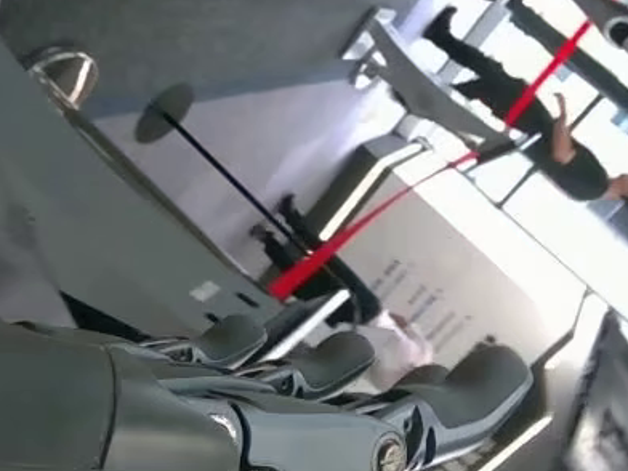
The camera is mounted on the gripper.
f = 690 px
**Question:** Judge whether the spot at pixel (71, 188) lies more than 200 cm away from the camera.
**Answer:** no

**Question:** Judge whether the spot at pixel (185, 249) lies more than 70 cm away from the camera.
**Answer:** yes

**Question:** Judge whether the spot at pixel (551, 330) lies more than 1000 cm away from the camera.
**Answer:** no

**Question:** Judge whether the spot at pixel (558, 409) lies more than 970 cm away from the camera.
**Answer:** no

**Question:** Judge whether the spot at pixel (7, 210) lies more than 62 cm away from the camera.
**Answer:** yes

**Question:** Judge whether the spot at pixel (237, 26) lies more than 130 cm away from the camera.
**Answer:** yes

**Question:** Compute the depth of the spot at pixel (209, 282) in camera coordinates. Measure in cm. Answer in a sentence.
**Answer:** The spot at pixel (209, 282) lies at roughly 126 cm from the camera.

